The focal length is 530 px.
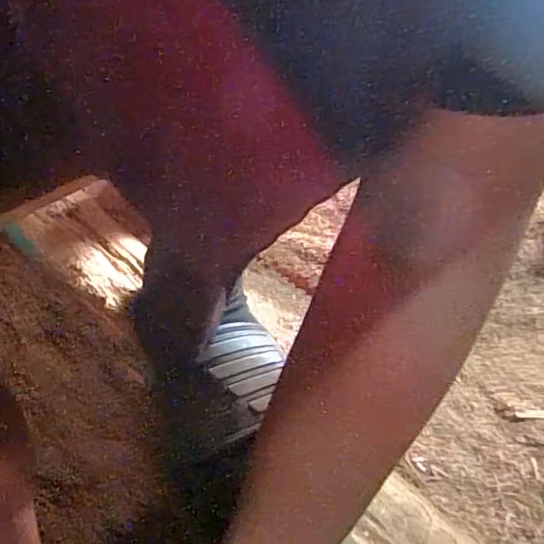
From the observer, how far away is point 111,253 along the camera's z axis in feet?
1.662

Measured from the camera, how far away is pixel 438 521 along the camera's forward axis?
0.433m

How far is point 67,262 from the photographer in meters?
0.473

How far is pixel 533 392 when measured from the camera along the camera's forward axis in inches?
21.90

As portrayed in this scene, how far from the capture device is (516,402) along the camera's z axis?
546mm

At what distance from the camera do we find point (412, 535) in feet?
1.350

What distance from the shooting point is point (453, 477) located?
1.603ft

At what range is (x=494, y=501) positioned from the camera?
47.4cm
